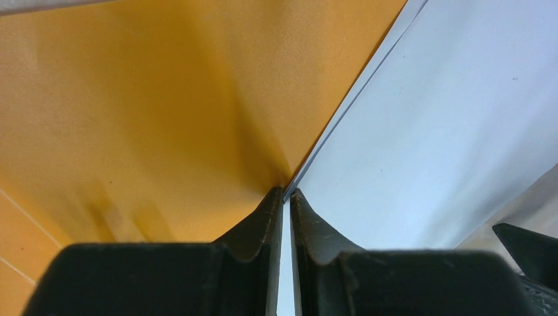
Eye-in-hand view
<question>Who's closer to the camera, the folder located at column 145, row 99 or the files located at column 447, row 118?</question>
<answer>The nearer one is the folder.</answer>
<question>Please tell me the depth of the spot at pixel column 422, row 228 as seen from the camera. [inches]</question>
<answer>I'd say 9.0 inches.</answer>
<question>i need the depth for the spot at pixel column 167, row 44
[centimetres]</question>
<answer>9.1 centimetres, roughly.</answer>
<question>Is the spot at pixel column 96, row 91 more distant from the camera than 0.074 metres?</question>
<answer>yes</answer>
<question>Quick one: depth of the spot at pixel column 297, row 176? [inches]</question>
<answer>Around 5.8 inches.</answer>
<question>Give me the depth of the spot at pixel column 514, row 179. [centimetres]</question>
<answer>Approximately 22.5 centimetres.</answer>
